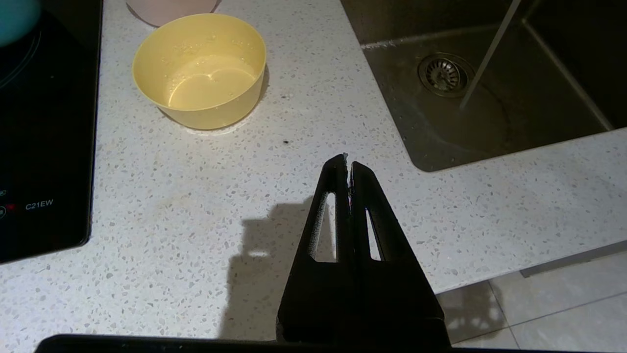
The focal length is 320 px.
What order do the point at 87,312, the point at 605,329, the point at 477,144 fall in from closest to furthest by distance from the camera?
1. the point at 87,312
2. the point at 477,144
3. the point at 605,329

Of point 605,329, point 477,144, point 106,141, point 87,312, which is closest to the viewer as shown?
point 87,312

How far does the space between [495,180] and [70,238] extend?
1.247 ft

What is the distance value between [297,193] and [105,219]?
176 millimetres

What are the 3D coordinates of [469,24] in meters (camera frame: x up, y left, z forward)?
(0.334, -0.333, 0.692)

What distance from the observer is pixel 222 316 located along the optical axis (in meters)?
0.25

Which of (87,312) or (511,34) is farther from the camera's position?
(511,34)

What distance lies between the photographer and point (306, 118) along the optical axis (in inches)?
13.26

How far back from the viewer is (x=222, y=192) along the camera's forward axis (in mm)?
301

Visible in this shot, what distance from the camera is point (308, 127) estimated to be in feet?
1.09

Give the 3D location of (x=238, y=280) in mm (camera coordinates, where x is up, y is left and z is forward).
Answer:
(-83, 63, 263)

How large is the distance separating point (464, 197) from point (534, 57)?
0.54 meters

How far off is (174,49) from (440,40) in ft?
1.80

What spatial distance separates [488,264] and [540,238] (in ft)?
0.18

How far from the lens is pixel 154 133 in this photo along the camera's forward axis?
0.33 m

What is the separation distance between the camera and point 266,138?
0.33 meters

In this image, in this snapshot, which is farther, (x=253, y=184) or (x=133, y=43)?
(x=133, y=43)

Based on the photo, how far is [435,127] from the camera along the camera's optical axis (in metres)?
0.57

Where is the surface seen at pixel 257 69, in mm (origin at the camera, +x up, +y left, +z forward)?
(116, 62, 340)

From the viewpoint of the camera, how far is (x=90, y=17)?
388 mm

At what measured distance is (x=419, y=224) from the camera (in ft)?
0.93

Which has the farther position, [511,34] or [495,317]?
[495,317]

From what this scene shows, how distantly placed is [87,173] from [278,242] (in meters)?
0.19
